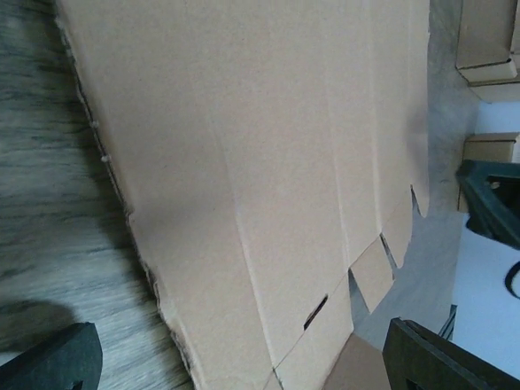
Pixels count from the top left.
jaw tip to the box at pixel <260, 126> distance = 8.8 centimeters
